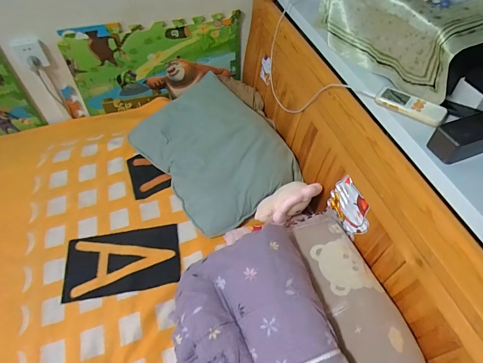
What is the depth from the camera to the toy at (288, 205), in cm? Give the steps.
Opposite edges: (261, 222), (317, 183)
True span parallel to the image plane ≈ 18.7 cm
Span in pixels = √((317 − 261)² + (222 − 183)²) = 68 px
Focal length ≈ 320 px
Depth = focal length × true span ÷ span in pixels = 320 × 18.7 ÷ 68 = 88.0 cm
